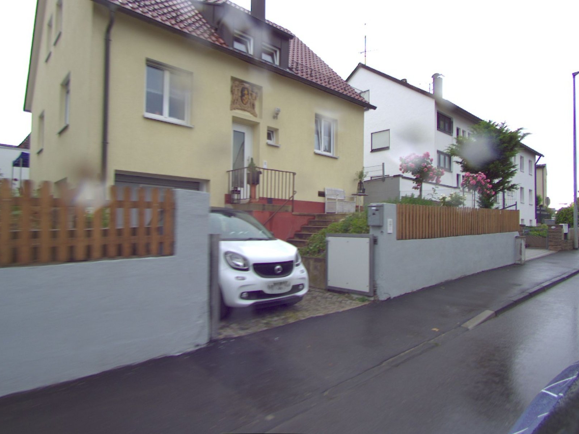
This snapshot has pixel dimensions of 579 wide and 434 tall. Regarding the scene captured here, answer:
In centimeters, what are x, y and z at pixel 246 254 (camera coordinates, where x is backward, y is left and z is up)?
(-480, 59, -49)

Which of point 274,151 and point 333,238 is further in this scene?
point 274,151

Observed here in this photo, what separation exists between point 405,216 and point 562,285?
437cm

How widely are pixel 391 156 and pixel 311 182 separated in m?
11.3

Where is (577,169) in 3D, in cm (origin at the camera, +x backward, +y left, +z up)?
(-1767, -1336, 216)

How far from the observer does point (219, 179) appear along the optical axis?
9.50 meters

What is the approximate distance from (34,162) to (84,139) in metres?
7.26

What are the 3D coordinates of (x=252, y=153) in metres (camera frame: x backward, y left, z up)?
(-10.69, 1.13, 1.81)

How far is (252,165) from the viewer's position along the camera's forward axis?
10.6m

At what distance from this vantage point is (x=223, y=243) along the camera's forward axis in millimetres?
4883

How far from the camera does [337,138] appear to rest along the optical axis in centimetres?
1300

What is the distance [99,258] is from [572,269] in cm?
1182

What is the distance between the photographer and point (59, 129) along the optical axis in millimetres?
9195

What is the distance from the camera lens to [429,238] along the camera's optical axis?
7488mm

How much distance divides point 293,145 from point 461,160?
5685 millimetres

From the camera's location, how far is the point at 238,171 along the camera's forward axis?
30.2ft

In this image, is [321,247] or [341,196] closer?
[321,247]

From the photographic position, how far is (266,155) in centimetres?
1065

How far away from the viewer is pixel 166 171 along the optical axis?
8.44 meters

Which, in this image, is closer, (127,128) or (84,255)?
(84,255)

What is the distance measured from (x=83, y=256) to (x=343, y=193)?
10708 mm

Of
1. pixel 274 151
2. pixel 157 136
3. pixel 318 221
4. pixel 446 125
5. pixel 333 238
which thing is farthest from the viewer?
pixel 446 125

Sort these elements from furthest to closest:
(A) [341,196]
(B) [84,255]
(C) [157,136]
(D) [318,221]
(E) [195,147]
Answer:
(A) [341,196] > (D) [318,221] > (E) [195,147] > (C) [157,136] > (B) [84,255]
